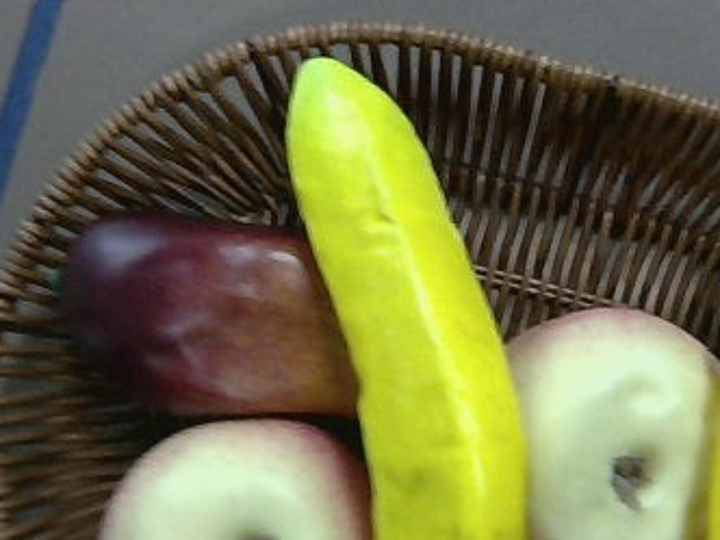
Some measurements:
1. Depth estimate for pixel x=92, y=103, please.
35.1cm
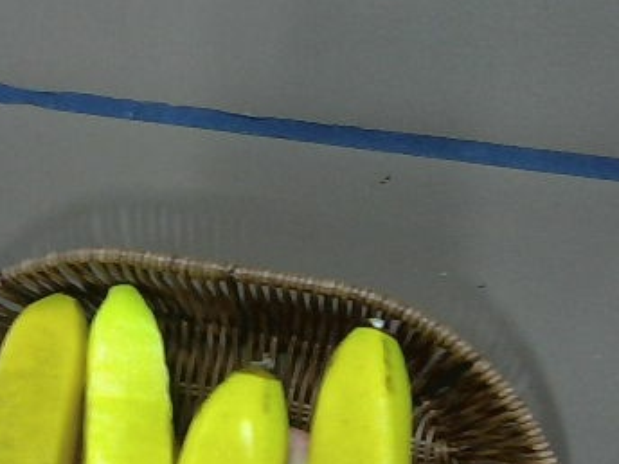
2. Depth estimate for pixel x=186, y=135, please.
40.2cm
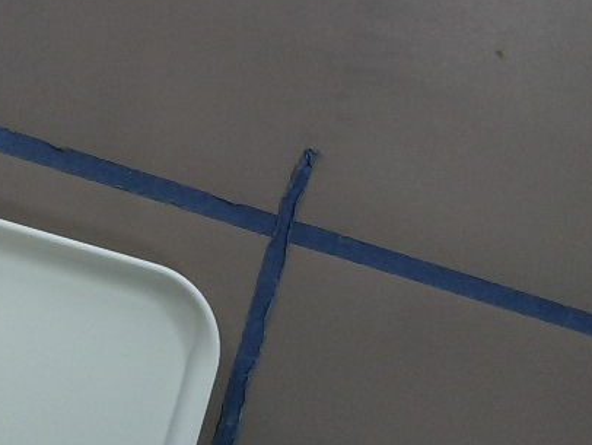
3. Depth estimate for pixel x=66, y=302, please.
26.5cm
